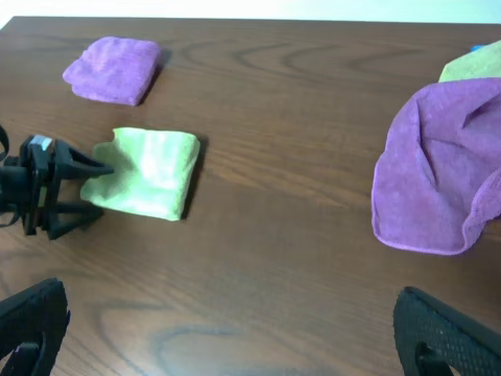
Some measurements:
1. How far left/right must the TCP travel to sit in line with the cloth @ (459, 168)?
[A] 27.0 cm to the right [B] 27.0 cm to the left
[A]
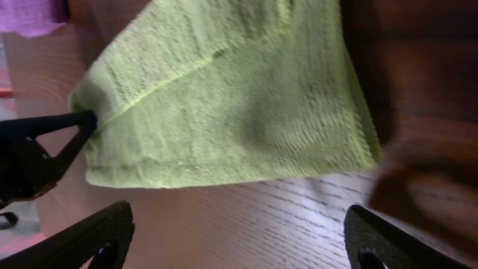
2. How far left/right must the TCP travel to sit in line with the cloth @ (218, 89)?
1.0 cm to the left
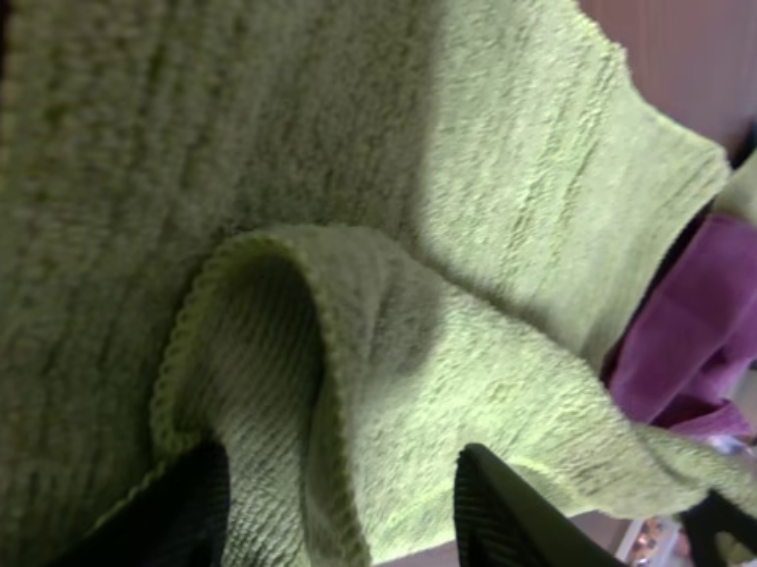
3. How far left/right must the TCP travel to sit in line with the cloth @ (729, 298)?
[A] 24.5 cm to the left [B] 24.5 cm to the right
[B]
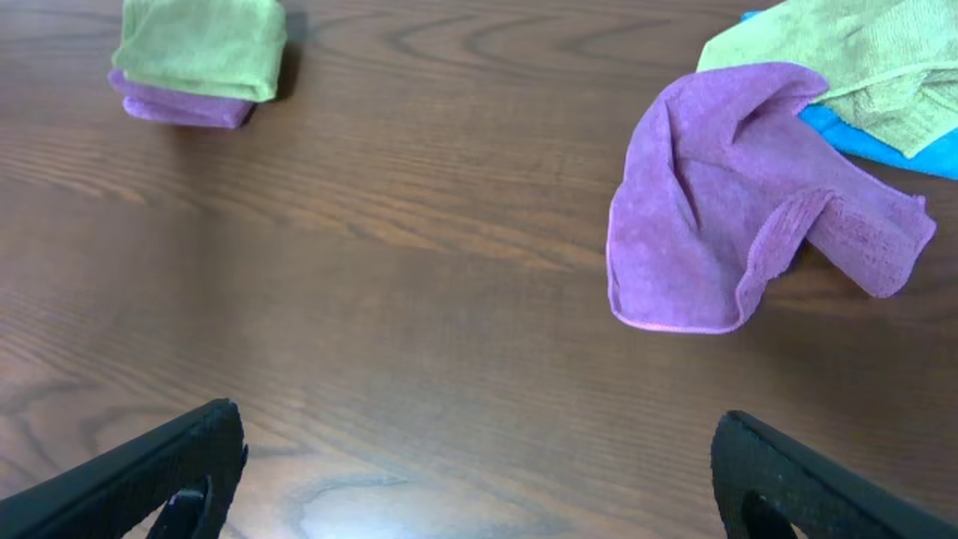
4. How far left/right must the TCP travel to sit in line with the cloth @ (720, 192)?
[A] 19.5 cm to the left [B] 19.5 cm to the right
[B]
